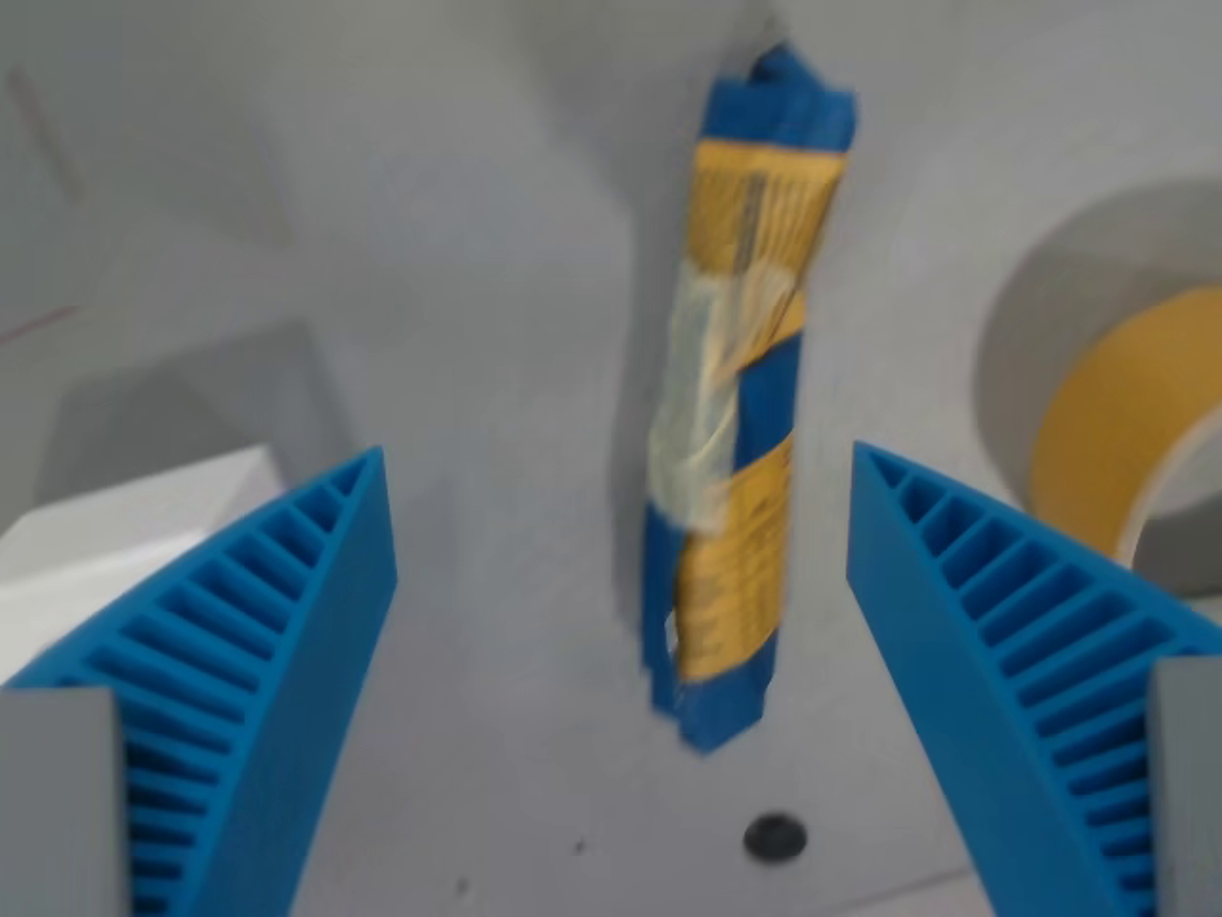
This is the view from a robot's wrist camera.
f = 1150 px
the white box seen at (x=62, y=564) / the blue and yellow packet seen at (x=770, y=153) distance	17.3 centimetres.
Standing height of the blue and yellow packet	3.8 centimetres.
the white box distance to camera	25.2 centimetres.
